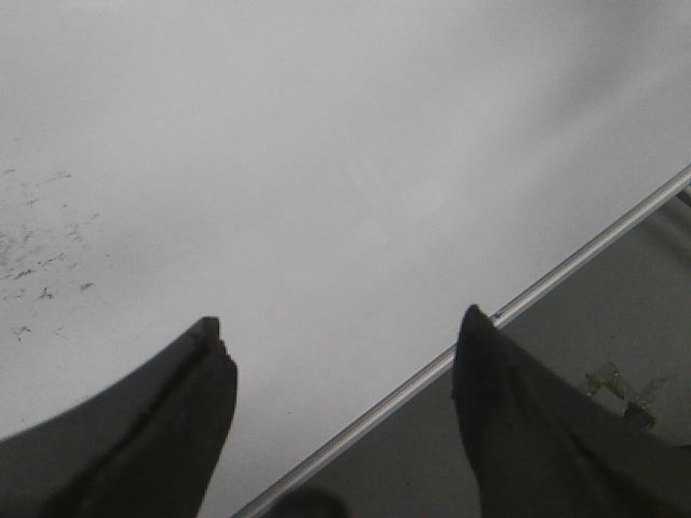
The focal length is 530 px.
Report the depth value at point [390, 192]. about 0.358 meters
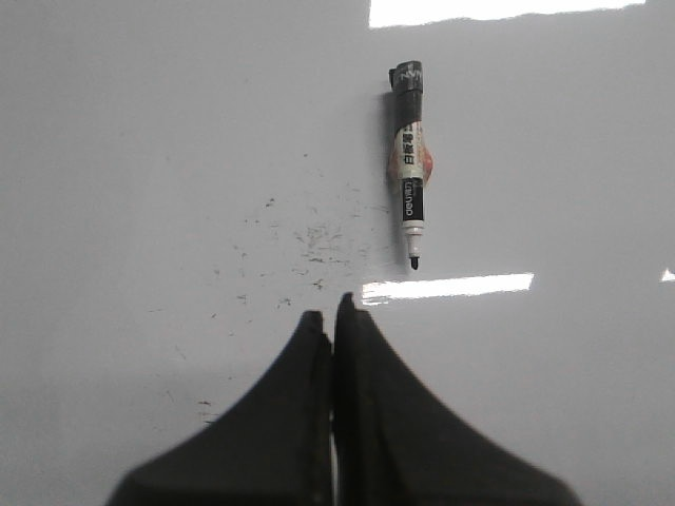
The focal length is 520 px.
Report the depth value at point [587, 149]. about 0.362 meters
